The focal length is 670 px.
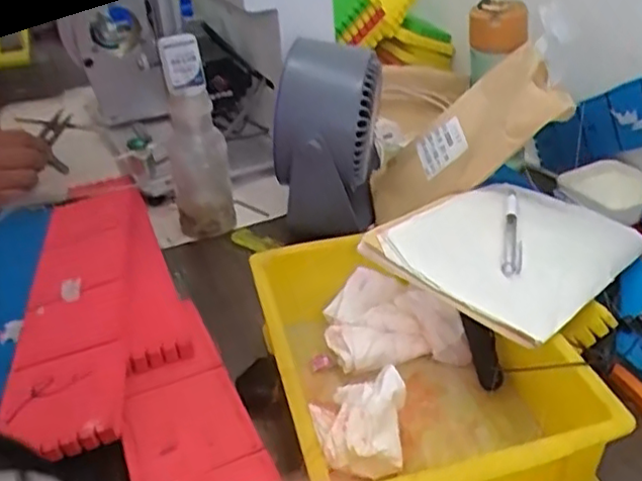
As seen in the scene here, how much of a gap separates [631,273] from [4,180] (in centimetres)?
61.9

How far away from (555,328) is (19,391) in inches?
14.30

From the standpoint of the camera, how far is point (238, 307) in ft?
2.306

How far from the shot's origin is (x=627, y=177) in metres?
0.649

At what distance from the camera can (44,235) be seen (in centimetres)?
65.0

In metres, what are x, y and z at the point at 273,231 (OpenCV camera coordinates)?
(-0.050, -0.009, 0.709)

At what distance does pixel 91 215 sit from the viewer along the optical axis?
0.678 m

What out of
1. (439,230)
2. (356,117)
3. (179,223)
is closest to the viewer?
(439,230)

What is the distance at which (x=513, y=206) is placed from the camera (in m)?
0.545

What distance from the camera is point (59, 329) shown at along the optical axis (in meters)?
0.532

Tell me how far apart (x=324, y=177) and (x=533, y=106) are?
0.202m

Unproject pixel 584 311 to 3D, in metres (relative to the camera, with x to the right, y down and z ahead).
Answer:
(0.184, 0.050, 0.461)

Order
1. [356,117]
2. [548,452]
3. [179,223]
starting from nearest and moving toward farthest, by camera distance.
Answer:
1. [548,452]
2. [356,117]
3. [179,223]

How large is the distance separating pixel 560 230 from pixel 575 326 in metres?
0.091

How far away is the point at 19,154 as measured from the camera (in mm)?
733

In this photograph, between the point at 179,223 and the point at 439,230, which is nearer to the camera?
the point at 439,230

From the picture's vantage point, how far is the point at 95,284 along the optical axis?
0.559 m

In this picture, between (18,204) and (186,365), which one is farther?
(18,204)

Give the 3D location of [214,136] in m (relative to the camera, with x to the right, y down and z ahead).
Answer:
(-0.103, -0.101, 0.659)

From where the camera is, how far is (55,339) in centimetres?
52.5

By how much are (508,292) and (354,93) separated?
9.50 inches

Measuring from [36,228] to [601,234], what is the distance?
20.60 inches

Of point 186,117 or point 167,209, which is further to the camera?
point 167,209
